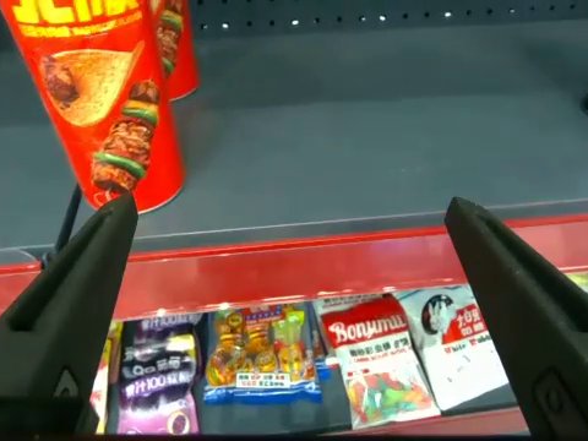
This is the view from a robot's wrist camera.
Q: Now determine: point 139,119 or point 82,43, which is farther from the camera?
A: point 139,119
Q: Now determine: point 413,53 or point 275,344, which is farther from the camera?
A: point 275,344
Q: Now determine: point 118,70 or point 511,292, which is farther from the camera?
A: point 118,70
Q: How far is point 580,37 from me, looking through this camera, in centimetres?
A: 45.0 cm
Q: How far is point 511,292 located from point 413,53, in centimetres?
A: 37.2 cm
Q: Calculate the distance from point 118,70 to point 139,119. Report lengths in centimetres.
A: 2.7 cm
